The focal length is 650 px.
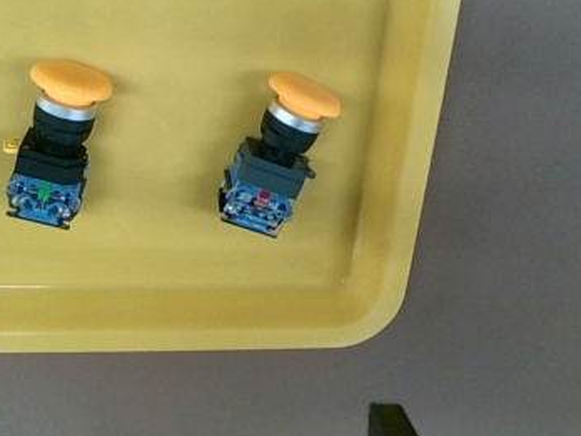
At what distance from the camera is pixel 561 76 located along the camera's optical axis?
363 mm

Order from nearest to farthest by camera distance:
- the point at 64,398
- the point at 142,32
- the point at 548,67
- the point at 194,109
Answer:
the point at 142,32 → the point at 194,109 → the point at 548,67 → the point at 64,398

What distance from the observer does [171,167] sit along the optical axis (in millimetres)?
347

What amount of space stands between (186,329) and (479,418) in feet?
0.744

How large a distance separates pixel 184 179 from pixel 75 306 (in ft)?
0.318

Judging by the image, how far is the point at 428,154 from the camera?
0.341m

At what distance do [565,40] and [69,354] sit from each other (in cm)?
33.4

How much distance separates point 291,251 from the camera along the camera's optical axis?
38.4 cm

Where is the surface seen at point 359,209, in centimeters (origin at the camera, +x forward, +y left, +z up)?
(37.8, -3.9, 0.5)

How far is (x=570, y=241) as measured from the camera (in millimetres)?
414

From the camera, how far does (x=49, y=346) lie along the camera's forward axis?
35.0 centimetres

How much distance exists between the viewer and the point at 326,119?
0.350m

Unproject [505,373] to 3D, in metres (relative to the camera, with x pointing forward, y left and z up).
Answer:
(0.452, -0.142, -0.103)

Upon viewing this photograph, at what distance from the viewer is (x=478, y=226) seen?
39.7 centimetres

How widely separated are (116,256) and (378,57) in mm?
182

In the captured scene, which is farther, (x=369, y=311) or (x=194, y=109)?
(x=369, y=311)

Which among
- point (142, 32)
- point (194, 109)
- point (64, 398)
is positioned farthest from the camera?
point (64, 398)

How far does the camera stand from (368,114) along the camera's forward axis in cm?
35.3

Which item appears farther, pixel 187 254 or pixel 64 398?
pixel 64 398

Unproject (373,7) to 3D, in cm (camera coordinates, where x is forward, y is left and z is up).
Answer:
(32.7, -4.1, 10.7)

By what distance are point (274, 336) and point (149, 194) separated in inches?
4.27

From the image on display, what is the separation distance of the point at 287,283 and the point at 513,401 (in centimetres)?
19.1

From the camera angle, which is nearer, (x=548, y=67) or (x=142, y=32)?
(x=142, y=32)
